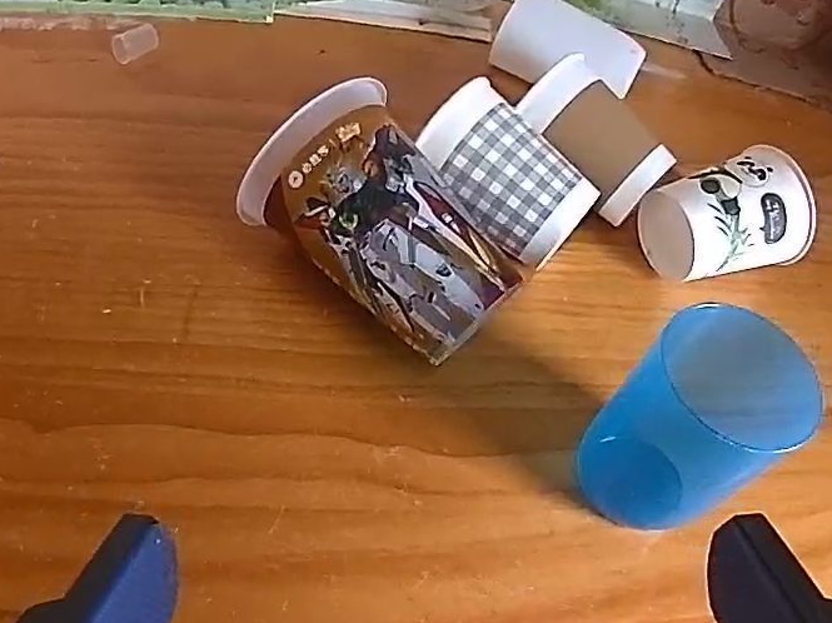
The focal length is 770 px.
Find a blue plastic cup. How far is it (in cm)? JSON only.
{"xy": [721, 393], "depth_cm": 25.8}
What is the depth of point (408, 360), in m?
0.351
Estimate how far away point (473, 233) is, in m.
0.323
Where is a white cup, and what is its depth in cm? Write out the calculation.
Pixel: (541, 33)
Endpoints: (502, 20), (631, 84)
Size in the image = sqrt((631 - 502)**2 + (84 - 20)**2) = 144 px
Real size ~ 8.9 cm
Distance = focal length * real size / size in the image = 770 * 8.9 / 144 = 47.6 cm
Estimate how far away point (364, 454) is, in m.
0.320
